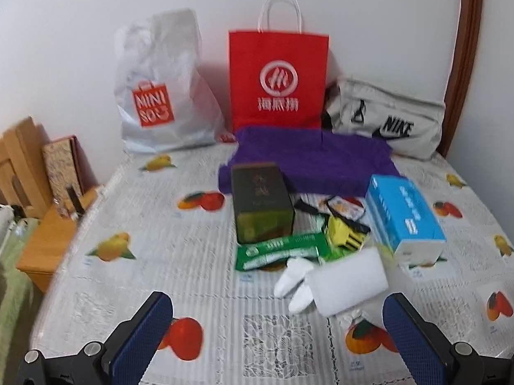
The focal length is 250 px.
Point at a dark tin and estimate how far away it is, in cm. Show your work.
Location: (261, 201)
Edge pixels: (233, 206), (291, 200)
Size in pixels = √((291 − 233)² + (206 − 200)²) = 58 px
True size ≈ 7.9 cm
Distance from the camera = focal length × true size / size in pixels = 250 × 7.9 / 58 = 34.1 cm
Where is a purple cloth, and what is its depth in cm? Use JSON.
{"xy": [311, 160], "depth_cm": 53.6}
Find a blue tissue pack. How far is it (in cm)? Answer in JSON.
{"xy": [404, 216], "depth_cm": 34.3}
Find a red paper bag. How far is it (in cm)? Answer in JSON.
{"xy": [278, 80], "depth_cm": 51.9}
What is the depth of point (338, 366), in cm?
24.0
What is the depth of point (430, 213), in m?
0.35
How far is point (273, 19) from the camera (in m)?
0.50
